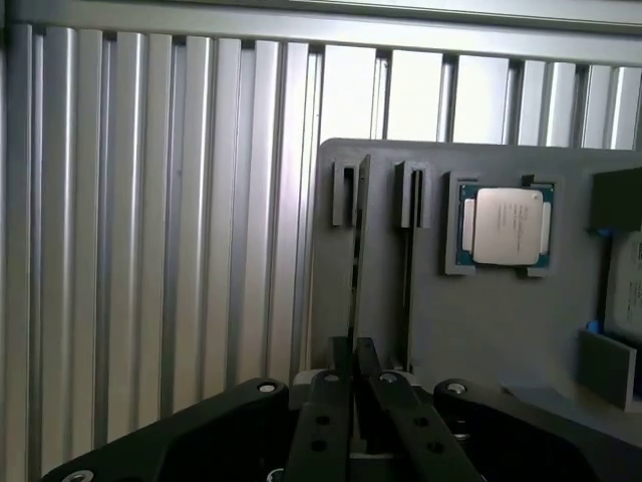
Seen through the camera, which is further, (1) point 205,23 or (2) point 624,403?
(1) point 205,23

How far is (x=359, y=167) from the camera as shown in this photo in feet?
0.716

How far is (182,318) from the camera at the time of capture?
239mm

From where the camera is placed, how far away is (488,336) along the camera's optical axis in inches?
9.35

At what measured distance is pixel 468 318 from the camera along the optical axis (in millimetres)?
236

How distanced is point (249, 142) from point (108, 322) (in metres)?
0.139

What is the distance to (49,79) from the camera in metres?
0.231

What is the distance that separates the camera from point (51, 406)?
240mm

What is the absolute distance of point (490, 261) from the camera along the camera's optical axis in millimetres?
222

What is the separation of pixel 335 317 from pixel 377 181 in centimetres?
8.5

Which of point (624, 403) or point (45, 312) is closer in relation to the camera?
point (624, 403)

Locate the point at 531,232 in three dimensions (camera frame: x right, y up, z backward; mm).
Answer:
(119, 7, -221)

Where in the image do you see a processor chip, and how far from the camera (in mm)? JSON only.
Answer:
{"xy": [502, 226], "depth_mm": 220}

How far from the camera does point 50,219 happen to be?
0.769 ft

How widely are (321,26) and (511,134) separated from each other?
131 mm

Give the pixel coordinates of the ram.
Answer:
[354,262]

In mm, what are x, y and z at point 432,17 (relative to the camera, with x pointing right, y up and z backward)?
(67, 136, -234)

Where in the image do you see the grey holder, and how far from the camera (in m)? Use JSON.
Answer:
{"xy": [482, 331], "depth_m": 0.237}

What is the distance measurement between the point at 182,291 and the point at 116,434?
0.098 m
